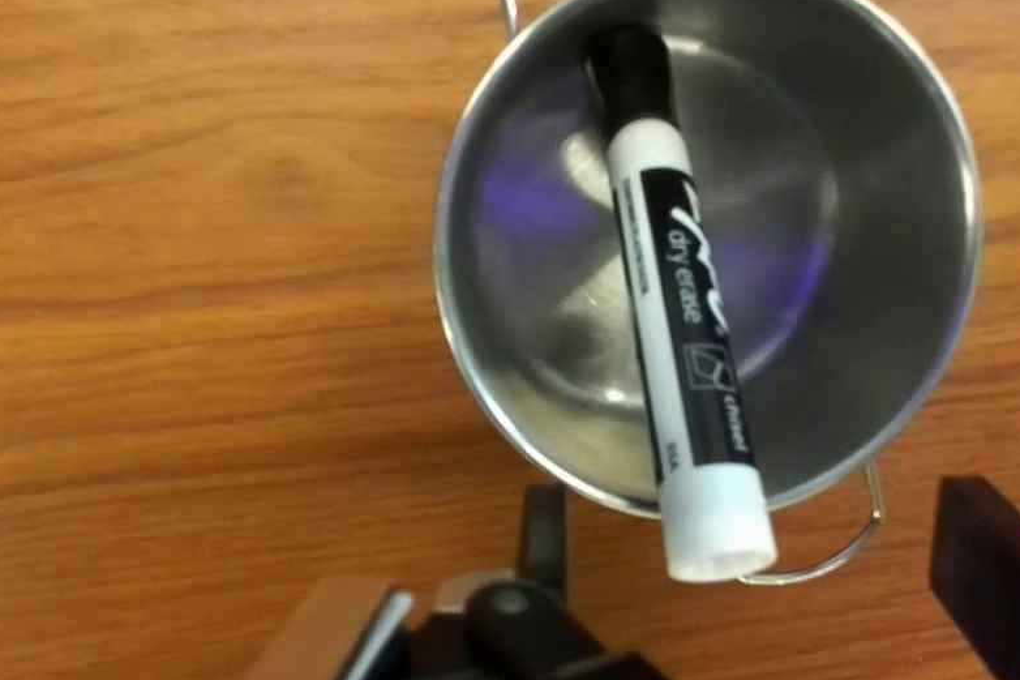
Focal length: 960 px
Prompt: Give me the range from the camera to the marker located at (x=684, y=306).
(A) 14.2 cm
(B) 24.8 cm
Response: (A)

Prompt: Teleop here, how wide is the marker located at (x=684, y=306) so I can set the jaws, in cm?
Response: 1.3 cm

